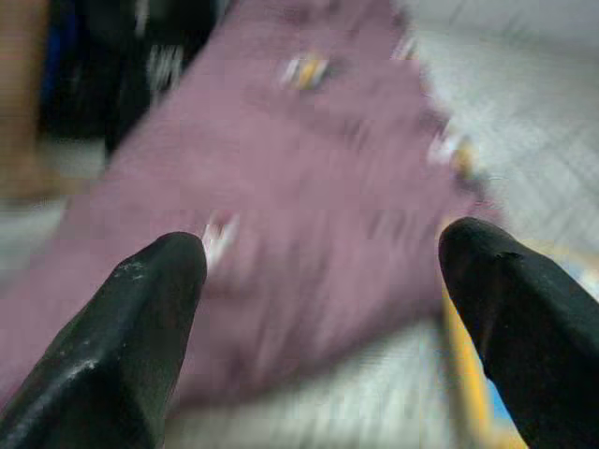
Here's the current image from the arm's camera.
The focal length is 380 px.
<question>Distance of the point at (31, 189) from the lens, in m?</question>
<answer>0.869 meters</answer>
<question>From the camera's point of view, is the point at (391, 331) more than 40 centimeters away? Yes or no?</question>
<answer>No</answer>
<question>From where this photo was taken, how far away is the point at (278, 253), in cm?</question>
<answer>23.9 centimeters</answer>
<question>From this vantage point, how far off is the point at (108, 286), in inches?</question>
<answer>2.7 inches</answer>
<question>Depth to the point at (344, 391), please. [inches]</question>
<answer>10.1 inches</answer>
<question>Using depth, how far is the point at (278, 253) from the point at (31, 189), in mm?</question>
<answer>879 millimeters</answer>
